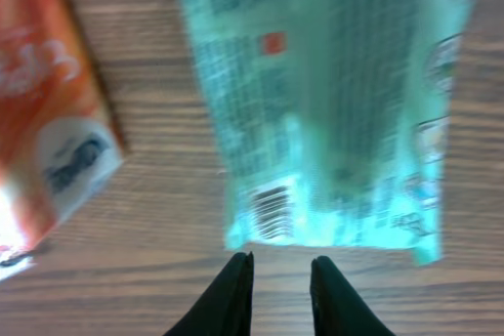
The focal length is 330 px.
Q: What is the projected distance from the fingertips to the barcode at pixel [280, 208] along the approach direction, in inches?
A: 0.7 inches.
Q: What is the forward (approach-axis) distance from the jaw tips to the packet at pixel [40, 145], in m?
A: 0.012 meters.
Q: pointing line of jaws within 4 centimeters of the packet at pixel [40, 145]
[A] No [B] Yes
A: [A]
